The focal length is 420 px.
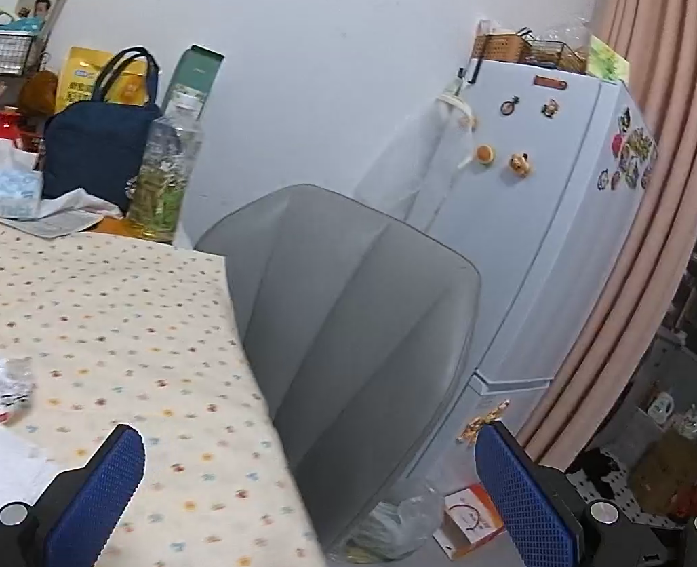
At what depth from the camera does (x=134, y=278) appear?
45.0cm

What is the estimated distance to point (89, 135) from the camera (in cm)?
54.7

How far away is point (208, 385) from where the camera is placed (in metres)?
0.336

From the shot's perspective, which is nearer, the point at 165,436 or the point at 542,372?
the point at 165,436

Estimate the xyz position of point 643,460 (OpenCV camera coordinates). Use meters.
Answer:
(1.946, 1.083, 2.018)

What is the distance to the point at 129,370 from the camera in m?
0.305

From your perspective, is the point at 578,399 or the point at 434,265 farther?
the point at 578,399

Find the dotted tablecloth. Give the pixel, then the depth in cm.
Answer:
[185,365], 35.1 cm

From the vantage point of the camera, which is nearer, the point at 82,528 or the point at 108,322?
the point at 82,528

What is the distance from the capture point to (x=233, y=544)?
204 millimetres

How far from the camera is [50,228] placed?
473mm

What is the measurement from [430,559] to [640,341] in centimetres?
93.8

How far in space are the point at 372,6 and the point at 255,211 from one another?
2.499 ft

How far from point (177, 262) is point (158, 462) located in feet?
1.189

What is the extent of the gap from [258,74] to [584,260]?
981 millimetres

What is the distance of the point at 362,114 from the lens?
3.692 ft

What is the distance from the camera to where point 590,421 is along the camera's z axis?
3.724ft

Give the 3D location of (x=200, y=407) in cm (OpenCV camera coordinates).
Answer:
(-11.6, 9.8, 30.4)
